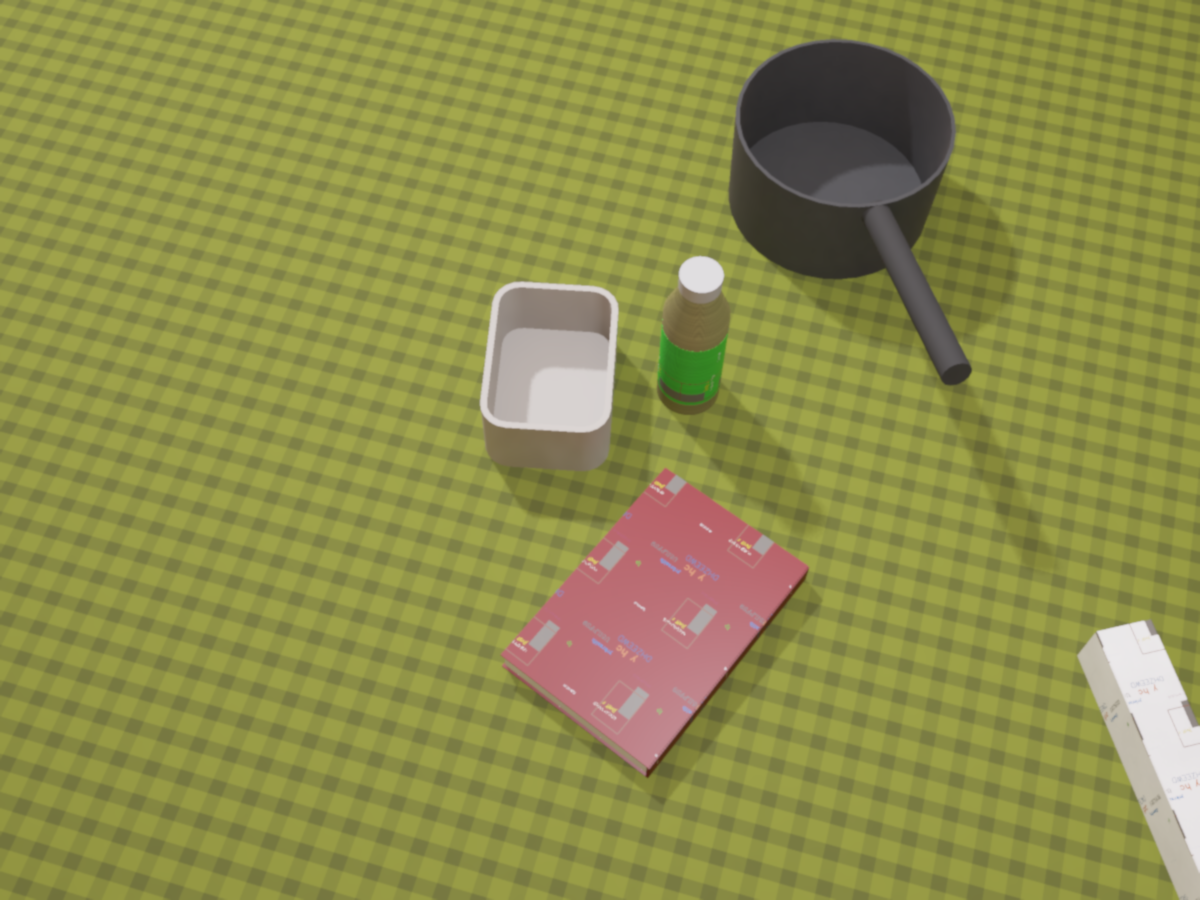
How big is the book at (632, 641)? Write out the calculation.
True size ~ 18.7 cm
Opposite edges: (571, 719), (733, 515)
Apparent size = sqrt((733 - 571)**2 + (719 - 515)**2) = 260 px
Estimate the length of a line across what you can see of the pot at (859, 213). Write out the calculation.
True size ~ 15.4 cm
Opposite edges: (735, 222), (930, 209)
Apparent size = sqrt((930 - 735)**2 + (222 - 209)**2) = 195 px
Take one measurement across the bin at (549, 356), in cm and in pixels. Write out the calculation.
True size ~ 14.0 cm
Opposite edges: (542, 468), (554, 284)
Apparent size = sqrt((554 - 542)**2 + (468 - 284)**2) = 184 px
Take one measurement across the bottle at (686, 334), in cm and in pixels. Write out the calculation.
True size ~ 4.6 cm
Opposite edges: (661, 332), (726, 339)
Apparent size = sqrt((726 - 661)**2 + (339 - 332)**2) = 65 px
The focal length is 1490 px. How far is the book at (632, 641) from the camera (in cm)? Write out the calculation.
Distance from the camera = focal length * true size / apparent size = 1490 * 18.7 / 260 = 107.2 cm
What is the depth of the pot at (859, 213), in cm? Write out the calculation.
Distance from the camera = focal length * true size / apparent size = 1490 * 15.4 / 195 = 117.7 cm
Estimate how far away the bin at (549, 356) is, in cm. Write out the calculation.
Distance from the camera = focal length * true size / apparent size = 1490 * 14.0 / 184 = 113.4 cm
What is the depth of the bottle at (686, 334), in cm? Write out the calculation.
Distance from the camera = focal length * true size / apparent size = 1490 * 4.6 / 65 = 105.4 cm
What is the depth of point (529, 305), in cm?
113.7
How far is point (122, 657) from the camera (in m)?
1.030
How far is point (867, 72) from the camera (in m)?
1.213
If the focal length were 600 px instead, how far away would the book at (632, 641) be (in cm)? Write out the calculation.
Distance from the camera = focal length * true size / apparent size = 600 * 18.7 / 260 = 43.2 cm
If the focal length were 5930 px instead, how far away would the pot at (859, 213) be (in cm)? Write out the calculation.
Distance from the camera = focal length * true size / apparent size = 5930 * 15.4 / 195 = 468.3 cm
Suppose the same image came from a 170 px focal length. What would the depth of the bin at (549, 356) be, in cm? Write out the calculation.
Distance from the camera = focal length * true size / apparent size = 170 * 14.0 / 184 = 12.9 cm
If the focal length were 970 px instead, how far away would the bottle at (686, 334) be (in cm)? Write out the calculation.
Distance from the camera = focal length * true size / apparent size = 970 * 4.6 / 65 = 68.6 cm
